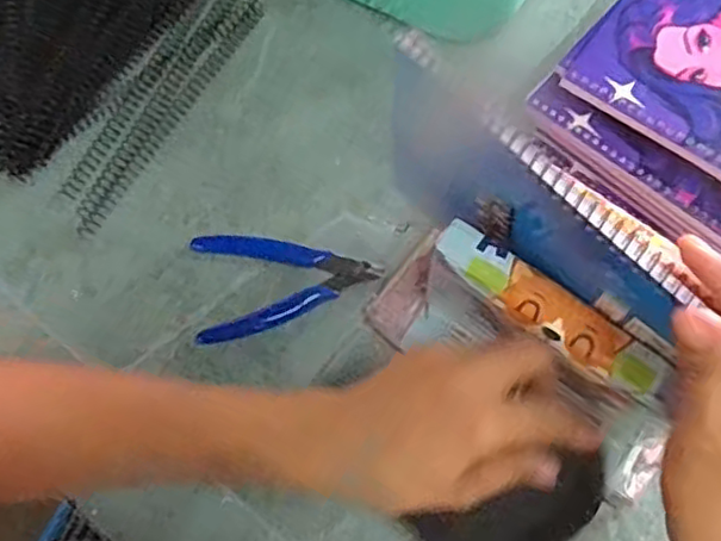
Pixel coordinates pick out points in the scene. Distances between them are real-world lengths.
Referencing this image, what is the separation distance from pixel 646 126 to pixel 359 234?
19.1cm

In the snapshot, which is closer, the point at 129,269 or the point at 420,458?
the point at 420,458

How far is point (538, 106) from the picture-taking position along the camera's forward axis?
0.459 meters

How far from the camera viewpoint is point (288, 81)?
1.785ft

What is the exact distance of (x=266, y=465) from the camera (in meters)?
0.331

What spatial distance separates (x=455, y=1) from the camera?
519mm

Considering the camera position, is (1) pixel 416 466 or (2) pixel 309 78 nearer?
(1) pixel 416 466

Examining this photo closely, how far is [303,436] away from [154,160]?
10.74 inches

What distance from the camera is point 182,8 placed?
1.824 ft

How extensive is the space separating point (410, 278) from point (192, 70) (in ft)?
0.756

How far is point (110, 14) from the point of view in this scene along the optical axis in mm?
540

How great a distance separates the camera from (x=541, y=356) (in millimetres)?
334

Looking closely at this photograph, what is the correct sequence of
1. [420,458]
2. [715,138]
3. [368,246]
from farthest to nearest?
[368,246] → [715,138] → [420,458]

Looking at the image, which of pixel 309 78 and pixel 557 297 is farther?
pixel 309 78

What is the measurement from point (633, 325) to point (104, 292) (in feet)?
1.091

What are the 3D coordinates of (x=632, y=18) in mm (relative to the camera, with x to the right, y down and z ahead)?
(167, -155, 453)

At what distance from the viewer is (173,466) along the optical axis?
1.131 ft

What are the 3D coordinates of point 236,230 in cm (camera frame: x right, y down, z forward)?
(-8.4, -2.7, 50.5)

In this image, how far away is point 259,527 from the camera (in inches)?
16.89

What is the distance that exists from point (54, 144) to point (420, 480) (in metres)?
0.364

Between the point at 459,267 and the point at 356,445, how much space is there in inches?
3.93

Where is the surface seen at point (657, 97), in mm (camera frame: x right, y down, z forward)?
(175, -102, 433)

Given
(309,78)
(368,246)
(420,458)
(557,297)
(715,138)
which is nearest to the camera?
(420,458)
